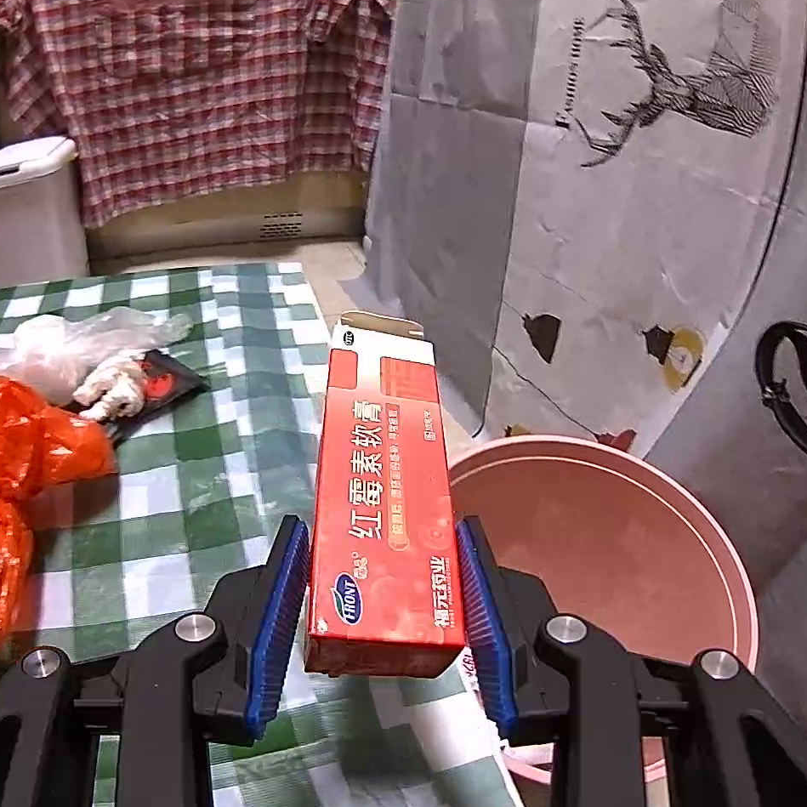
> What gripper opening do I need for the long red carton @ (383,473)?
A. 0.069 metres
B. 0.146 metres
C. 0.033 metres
C.
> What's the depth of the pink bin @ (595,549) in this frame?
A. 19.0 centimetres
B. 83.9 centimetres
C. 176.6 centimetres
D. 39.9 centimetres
D.
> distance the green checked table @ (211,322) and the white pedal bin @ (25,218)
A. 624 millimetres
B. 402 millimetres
A.
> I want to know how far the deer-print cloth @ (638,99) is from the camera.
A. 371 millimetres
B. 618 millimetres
A.
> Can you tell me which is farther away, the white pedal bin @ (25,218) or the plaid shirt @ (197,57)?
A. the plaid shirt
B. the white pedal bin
A.
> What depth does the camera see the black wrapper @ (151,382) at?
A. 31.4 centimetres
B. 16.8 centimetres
A.
